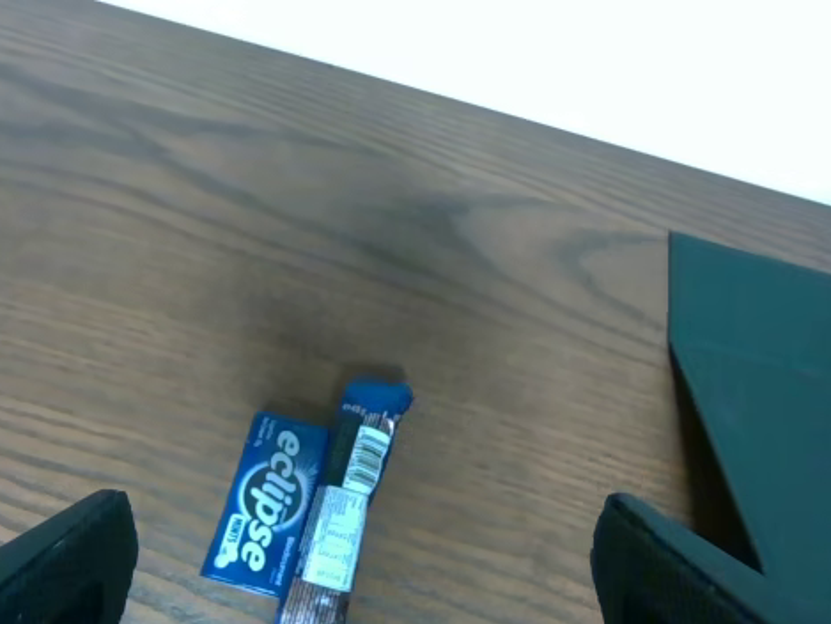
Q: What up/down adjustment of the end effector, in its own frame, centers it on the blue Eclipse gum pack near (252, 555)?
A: 12.9 cm down.
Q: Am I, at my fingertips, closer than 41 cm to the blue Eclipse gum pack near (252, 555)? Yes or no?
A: Yes.
